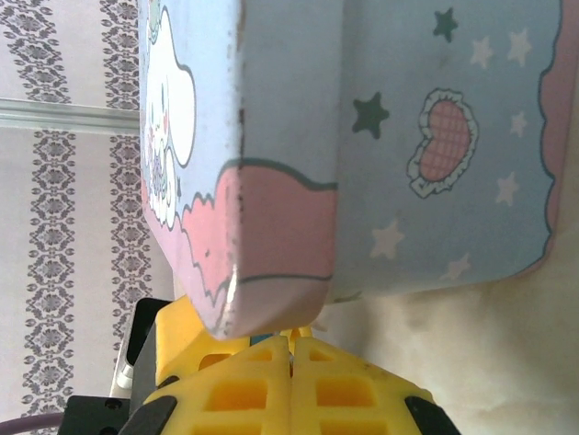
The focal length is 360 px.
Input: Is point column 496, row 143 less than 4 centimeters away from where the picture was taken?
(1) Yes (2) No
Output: 2
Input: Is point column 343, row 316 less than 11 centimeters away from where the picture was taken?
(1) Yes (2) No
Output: 2
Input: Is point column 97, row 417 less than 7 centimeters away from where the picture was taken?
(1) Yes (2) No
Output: 2
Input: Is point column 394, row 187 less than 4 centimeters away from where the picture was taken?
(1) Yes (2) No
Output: 2
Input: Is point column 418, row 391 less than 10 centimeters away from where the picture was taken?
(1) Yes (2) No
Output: 1
